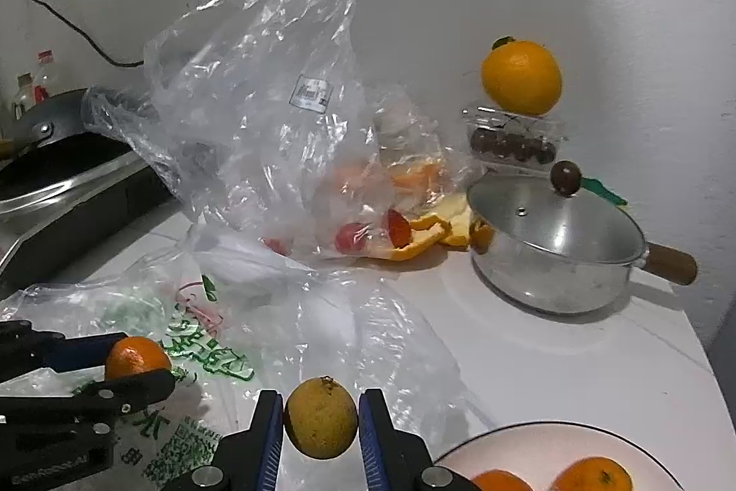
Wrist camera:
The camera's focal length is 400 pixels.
Operator: If you wanted to hide one of these under the other, which would go underneath, the small yellow-green round fruit seen at (319, 409) or the large orange seen at (520, 76)?
Robot: the small yellow-green round fruit
Operator: Suppose the small yellow-green round fruit seen at (319, 409) stays put and the large orange seen at (520, 76) gets nudged away from it. Seen from the camera, does the large orange seen at (520, 76) slide right or left?
Robot: right
Operator: Answer true or false: the small yellow-green round fruit seen at (319, 409) would be the shorter one if set beside the large orange seen at (520, 76).
Robot: true
Operator: Moving leftward in the image from the small yellow-green round fruit seen at (319, 409), is the gripper heading away from or toward the large orange seen at (520, 76)?
Robot: away from
Operator: To keep the part of the white plate seen at (535, 453) in view, which half of the photo should you cover, the right or left?
Robot: left
